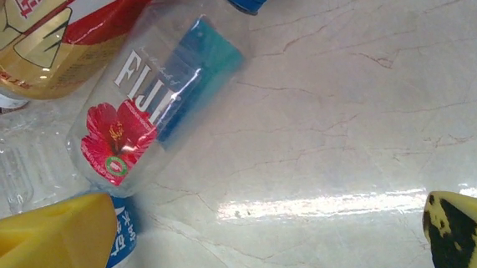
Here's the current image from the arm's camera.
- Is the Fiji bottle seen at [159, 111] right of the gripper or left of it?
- To grasp the Fiji bottle seen at [159, 111], the jaws have to slide left.
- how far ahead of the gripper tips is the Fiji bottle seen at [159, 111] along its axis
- In the pointing direction, the distance still to close between the jaws and the Fiji bottle seen at [159, 111] is 2.8 inches.
